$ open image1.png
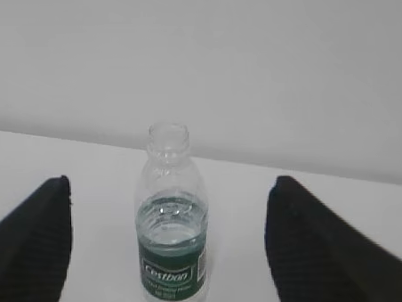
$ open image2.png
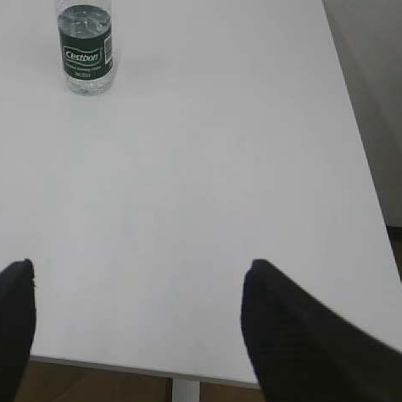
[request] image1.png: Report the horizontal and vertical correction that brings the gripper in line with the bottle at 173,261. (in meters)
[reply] 0.008 m right, 0.179 m down
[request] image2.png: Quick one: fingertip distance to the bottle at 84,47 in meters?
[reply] 0.364 m
